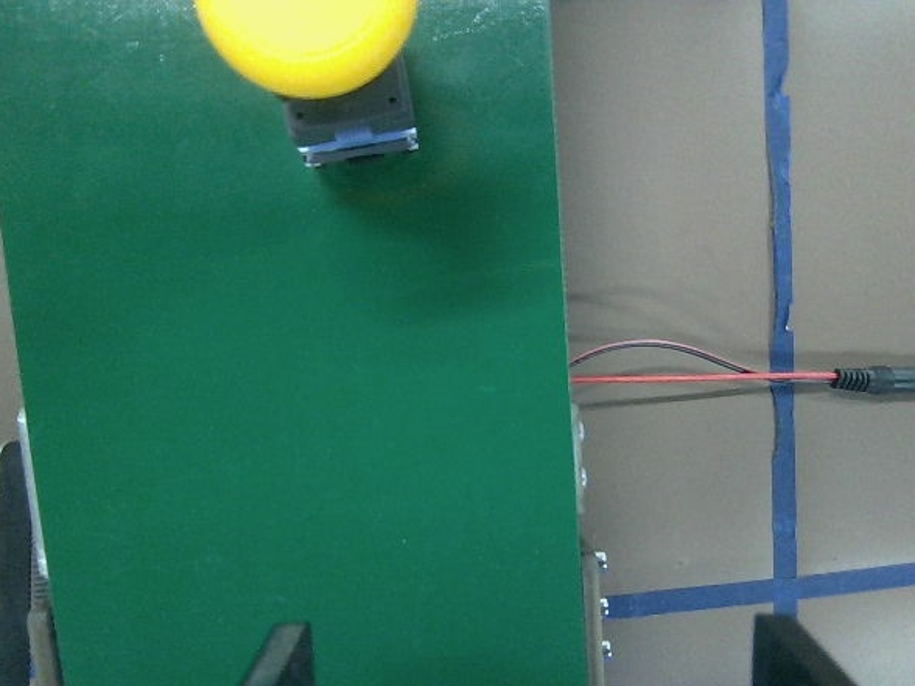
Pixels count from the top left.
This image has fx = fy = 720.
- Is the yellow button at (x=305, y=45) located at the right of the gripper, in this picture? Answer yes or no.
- No.
